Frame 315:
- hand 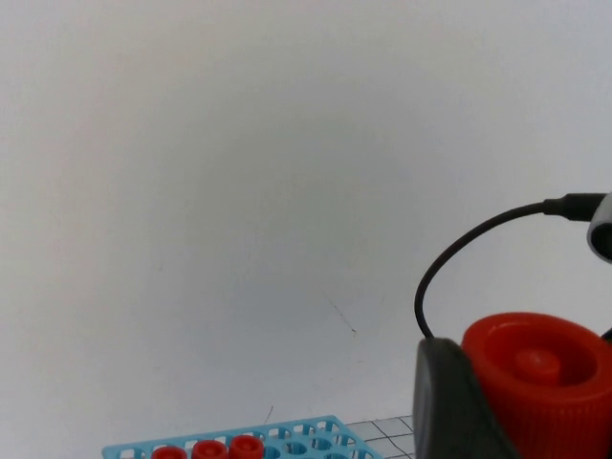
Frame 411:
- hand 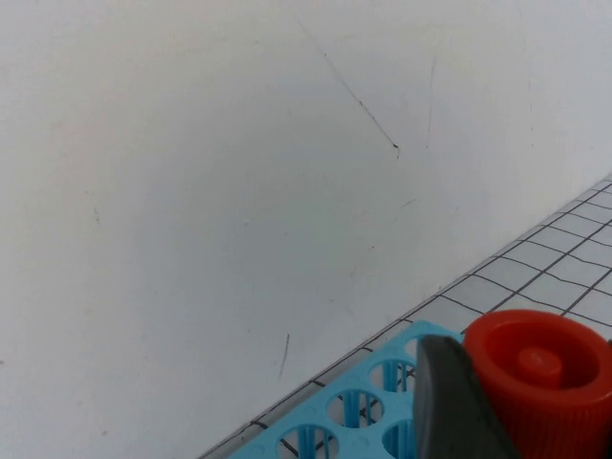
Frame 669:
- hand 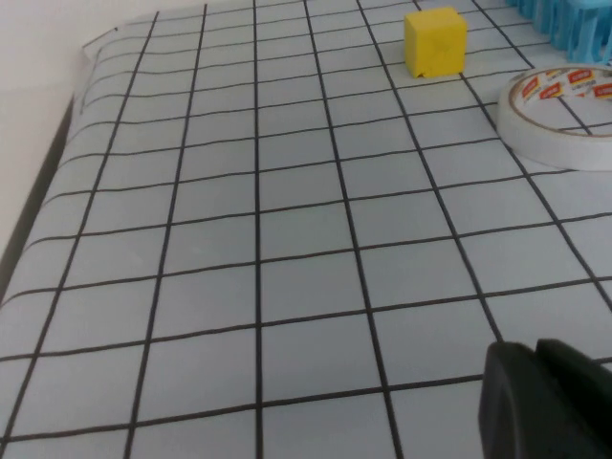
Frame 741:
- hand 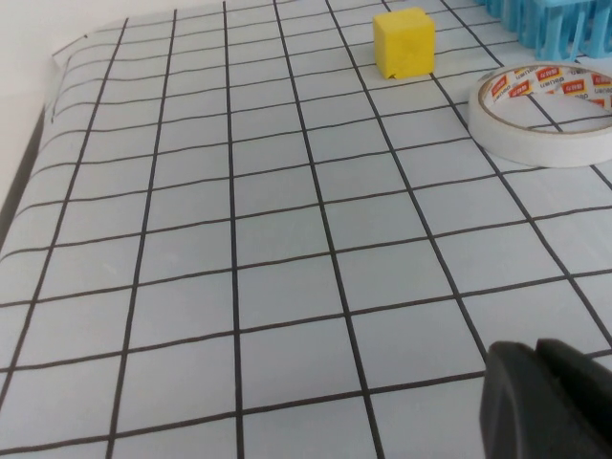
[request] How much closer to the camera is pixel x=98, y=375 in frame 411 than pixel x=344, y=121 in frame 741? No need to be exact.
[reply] 16 centimeters.
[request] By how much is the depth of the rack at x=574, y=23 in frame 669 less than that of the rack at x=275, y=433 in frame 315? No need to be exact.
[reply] 22 centimeters.
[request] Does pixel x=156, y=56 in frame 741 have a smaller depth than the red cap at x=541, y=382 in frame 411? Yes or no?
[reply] No.
